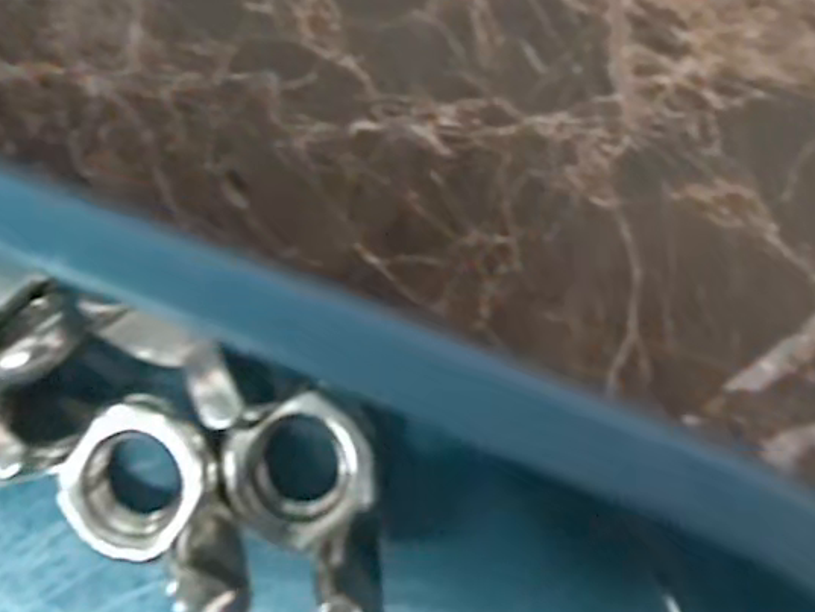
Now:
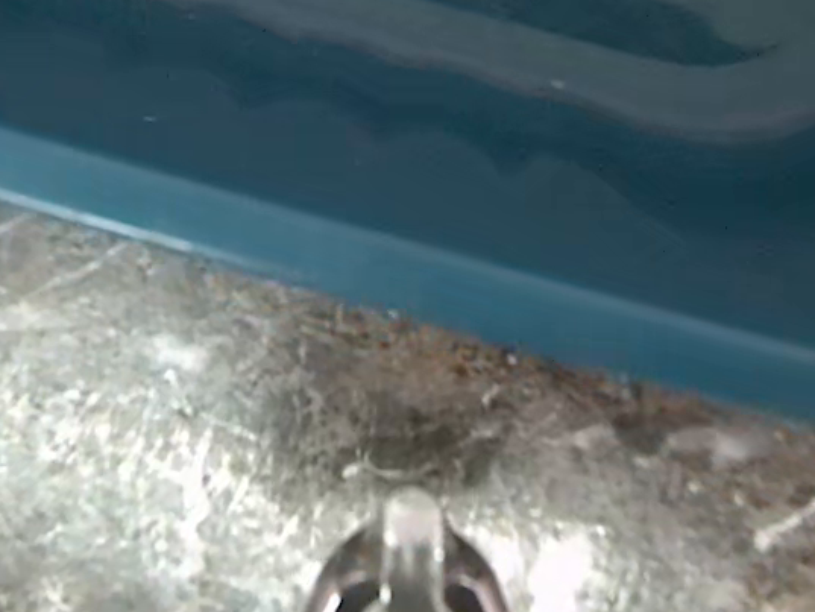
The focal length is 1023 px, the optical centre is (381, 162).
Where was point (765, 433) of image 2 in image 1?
out of view
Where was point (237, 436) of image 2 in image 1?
out of view
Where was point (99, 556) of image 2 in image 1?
out of view
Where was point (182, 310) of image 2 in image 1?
out of view
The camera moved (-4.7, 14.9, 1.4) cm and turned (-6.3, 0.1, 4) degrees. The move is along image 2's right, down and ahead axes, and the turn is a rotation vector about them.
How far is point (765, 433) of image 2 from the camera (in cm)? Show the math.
Match in image 1: out of view, so can't triangulate
Depth by eye ≈ 14.7 cm
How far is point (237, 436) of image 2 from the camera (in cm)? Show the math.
Match in image 1: out of view, so can't triangulate
Depth by eye ≈ 15.1 cm
